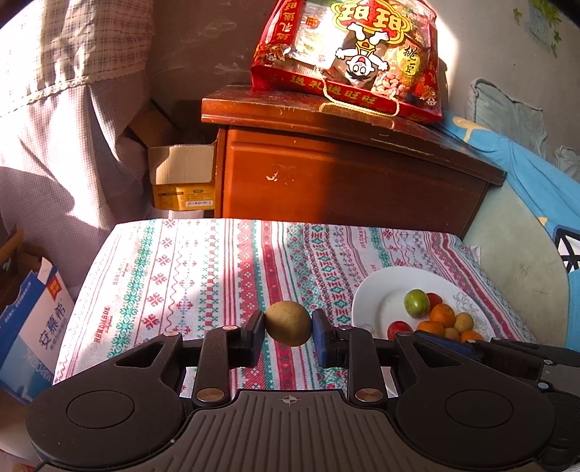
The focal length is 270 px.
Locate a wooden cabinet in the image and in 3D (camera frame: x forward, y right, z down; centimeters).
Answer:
(344, 174), at (35.2, 7.2, -10.3)

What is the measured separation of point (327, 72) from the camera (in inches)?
16.74

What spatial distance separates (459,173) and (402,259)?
0.171m

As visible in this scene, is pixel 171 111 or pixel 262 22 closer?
pixel 262 22

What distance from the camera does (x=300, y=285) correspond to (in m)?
0.300

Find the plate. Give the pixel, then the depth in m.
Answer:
[377,301], 0.290 m

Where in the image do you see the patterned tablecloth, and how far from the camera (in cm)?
[189, 283], 27.5 cm

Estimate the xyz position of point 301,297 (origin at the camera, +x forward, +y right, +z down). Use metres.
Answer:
(0.285, 0.011, 0.049)

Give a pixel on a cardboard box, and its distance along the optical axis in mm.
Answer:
[181, 178], 449 mm

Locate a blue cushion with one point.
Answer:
(525, 170)

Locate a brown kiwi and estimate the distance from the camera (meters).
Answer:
[288, 322], 0.133 meters

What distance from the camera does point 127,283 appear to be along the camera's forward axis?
0.251 metres

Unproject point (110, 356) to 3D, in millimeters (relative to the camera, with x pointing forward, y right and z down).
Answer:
(185, -158, 92)

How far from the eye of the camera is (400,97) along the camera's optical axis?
45.4 centimetres

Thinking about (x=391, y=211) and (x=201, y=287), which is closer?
(x=201, y=287)

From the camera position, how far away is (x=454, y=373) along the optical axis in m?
0.062

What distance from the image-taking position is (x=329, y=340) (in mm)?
106

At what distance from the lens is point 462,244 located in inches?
17.23

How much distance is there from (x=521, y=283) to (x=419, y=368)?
41.9 centimetres

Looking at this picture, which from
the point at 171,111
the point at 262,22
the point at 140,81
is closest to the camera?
the point at 140,81

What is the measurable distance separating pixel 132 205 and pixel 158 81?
38.1 centimetres

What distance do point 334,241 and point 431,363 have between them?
11.67 inches

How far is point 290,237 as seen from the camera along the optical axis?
356 mm
